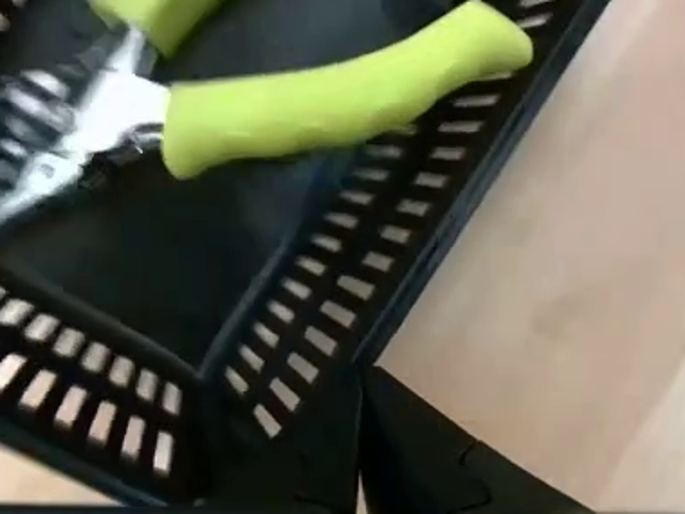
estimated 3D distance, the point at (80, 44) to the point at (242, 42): 0.044 meters
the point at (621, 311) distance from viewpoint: 0.148 meters
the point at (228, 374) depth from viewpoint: 0.155 meters
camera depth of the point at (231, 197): 0.163 meters
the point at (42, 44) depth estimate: 0.154 meters
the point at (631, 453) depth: 0.141 meters
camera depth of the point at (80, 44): 0.155 meters
